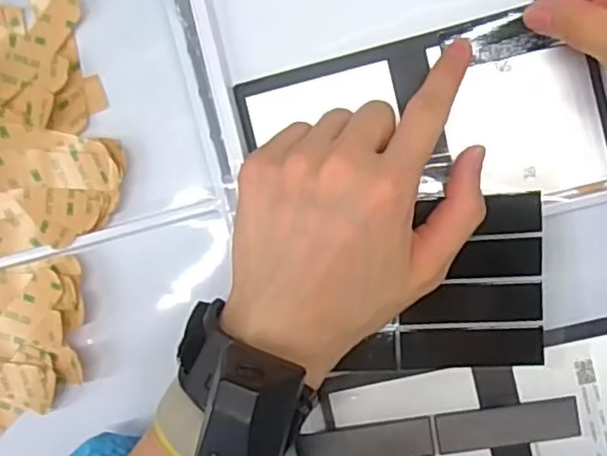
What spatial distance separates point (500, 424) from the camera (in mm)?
315

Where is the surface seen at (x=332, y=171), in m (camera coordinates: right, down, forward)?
(0.012, -0.023, 0.266)

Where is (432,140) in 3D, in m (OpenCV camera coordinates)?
(0.056, -0.038, 0.278)

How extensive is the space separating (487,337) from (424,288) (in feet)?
0.180

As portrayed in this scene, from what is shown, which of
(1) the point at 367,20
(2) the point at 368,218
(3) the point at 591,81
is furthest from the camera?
(1) the point at 367,20

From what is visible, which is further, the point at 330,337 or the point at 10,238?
the point at 10,238

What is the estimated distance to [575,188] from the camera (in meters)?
0.307

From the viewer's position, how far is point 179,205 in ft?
1.199

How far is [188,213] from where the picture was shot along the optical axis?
36.6 centimetres

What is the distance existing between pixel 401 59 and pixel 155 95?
0.452ft

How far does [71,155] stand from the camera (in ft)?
1.190

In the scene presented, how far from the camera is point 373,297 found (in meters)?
0.280

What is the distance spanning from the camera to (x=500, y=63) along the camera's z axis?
1.015ft

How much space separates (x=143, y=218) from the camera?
0.366m

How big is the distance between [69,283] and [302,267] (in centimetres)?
15.2

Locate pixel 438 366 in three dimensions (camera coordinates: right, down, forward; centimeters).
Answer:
(6.8, 6.9, 32.0)

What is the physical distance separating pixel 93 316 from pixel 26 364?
47mm

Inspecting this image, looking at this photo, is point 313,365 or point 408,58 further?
point 408,58

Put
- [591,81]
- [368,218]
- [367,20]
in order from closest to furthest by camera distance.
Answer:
1. [368,218]
2. [591,81]
3. [367,20]

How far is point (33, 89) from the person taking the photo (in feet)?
1.203

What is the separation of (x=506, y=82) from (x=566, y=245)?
0.276ft

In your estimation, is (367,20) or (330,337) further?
(367,20)

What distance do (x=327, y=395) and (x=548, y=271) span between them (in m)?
0.126
